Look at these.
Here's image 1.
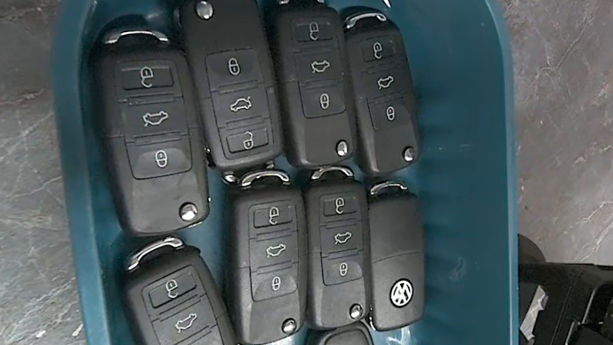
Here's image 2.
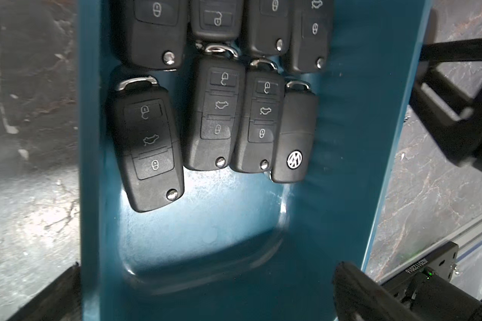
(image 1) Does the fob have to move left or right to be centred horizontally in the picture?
Right
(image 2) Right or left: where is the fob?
Left
